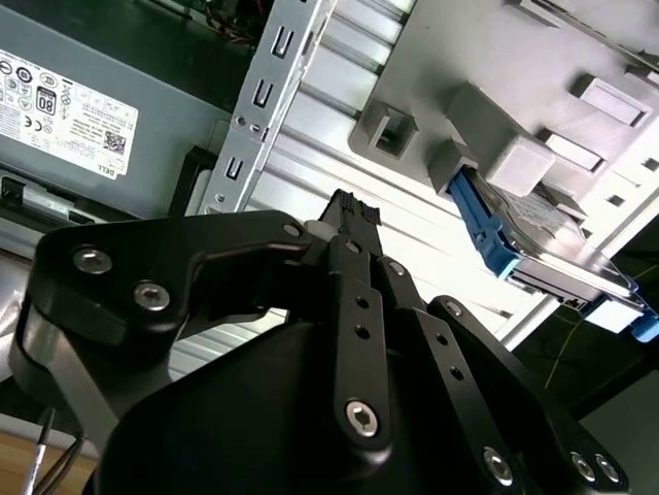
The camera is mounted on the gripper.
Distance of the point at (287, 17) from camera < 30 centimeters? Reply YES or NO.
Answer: YES
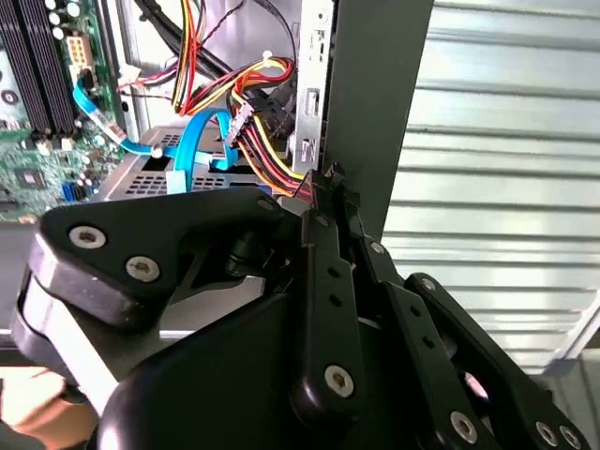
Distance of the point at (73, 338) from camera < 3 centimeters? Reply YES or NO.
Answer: NO
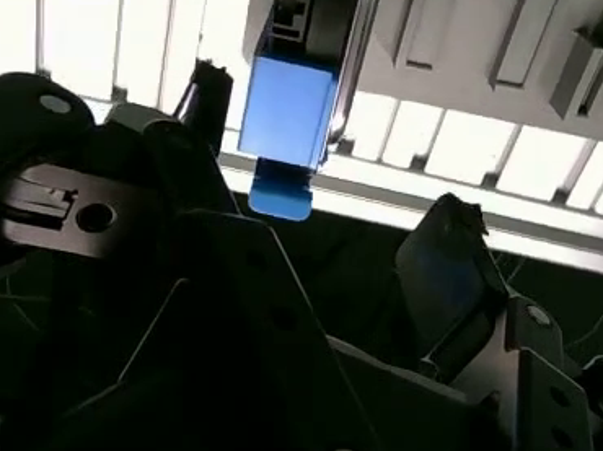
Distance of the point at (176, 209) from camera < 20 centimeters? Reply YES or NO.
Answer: YES
